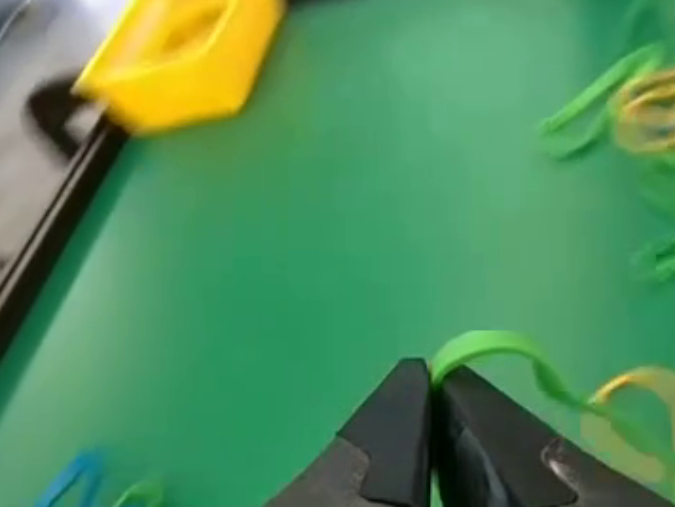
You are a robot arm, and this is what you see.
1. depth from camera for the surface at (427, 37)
About 417 mm from the camera.
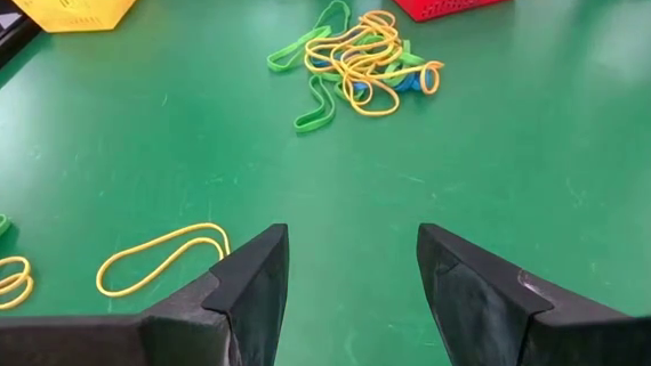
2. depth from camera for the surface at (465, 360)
About 80 mm from the camera.
